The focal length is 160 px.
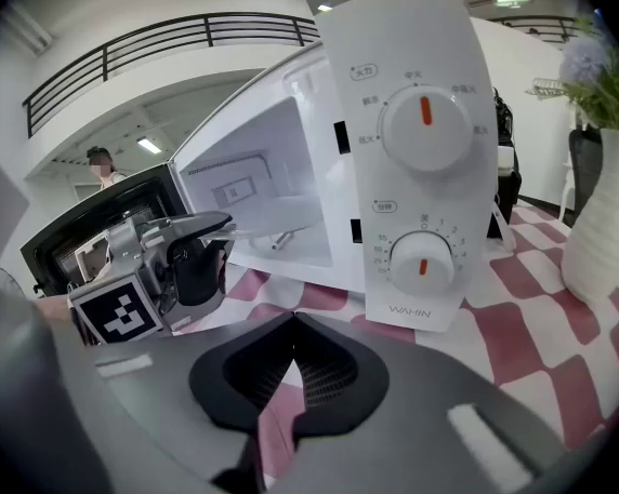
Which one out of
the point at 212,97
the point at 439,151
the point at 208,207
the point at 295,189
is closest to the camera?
the point at 439,151

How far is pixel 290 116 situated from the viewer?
4.96 inches

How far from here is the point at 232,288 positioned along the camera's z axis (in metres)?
0.273

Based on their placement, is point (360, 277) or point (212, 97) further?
point (212, 97)

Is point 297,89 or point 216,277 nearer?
point 297,89

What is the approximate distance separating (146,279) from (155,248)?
4.0 cm

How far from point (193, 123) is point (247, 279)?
167.31 inches

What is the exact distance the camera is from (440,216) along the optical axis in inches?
3.00

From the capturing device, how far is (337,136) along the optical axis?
10.5cm

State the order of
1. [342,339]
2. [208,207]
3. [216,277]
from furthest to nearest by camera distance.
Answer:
[208,207] > [216,277] > [342,339]

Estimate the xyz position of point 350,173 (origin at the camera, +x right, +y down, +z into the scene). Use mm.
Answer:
(32, -56, 117)

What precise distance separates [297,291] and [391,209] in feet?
0.603

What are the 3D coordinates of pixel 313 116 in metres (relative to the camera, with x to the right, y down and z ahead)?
(0.004, -0.098, 0.103)

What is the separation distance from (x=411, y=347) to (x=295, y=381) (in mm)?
135

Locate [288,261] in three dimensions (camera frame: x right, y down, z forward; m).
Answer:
(-0.030, 0.020, 0.232)

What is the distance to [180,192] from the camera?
25.6 centimetres

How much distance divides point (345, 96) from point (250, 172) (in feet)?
1.354

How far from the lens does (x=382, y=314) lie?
0.456ft

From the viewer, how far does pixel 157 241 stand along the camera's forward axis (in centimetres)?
11.9

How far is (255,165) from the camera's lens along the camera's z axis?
41.5cm

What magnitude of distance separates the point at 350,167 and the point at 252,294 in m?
0.229

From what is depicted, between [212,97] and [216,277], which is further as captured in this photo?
[212,97]

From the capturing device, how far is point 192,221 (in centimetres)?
15.6
